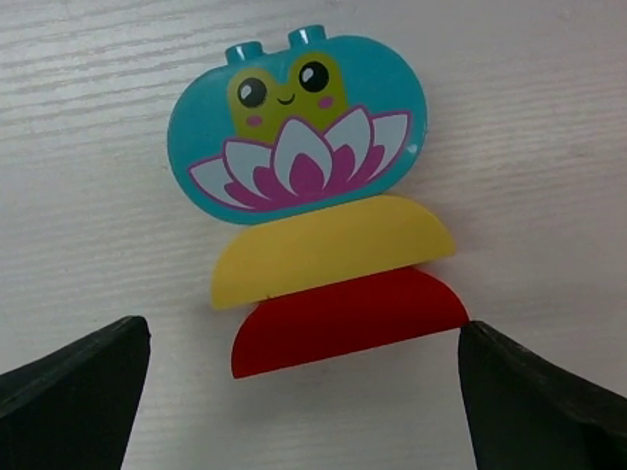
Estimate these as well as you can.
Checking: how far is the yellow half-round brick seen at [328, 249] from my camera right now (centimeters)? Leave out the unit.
13.6
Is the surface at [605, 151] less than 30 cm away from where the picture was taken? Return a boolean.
True
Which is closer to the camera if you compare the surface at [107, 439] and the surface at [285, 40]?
surface at [107, 439]
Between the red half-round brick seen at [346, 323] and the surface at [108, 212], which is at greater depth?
surface at [108, 212]
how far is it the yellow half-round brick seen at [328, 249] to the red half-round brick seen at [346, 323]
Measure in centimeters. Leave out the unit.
2.0
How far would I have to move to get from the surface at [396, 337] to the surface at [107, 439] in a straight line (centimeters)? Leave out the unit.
7.2
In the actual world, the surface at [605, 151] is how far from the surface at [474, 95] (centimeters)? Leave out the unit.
4.2
